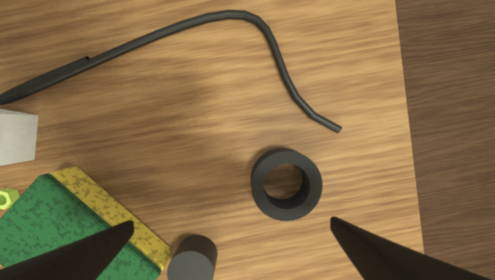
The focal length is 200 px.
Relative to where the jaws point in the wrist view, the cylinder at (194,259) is 4 cm down.
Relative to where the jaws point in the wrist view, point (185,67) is 10 cm up.
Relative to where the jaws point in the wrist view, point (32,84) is 9 cm up.
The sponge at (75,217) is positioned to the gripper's left.
